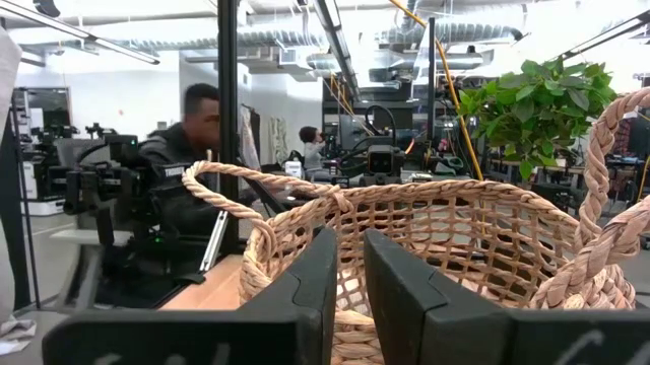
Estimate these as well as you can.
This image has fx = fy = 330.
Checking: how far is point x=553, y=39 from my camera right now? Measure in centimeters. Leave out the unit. 441.3
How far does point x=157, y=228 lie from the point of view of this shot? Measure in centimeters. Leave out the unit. 83.9
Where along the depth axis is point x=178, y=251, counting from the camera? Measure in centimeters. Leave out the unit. 83.7
